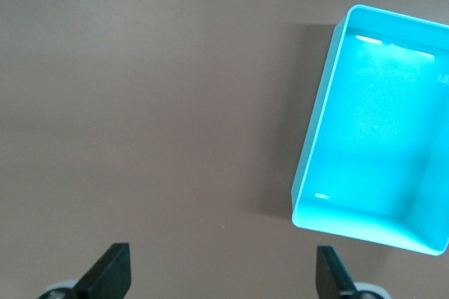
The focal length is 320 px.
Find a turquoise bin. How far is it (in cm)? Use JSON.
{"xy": [412, 94], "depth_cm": 53.4}
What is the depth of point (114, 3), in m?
0.510
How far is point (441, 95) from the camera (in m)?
0.533
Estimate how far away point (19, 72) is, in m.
0.534
